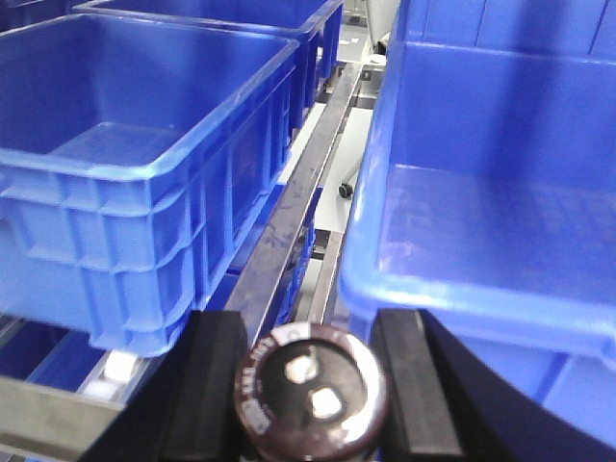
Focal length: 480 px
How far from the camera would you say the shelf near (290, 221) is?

52.6cm

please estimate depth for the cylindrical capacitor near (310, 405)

8.5cm

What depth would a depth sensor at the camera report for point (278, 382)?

8.6cm

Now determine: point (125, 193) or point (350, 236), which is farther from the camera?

point (125, 193)

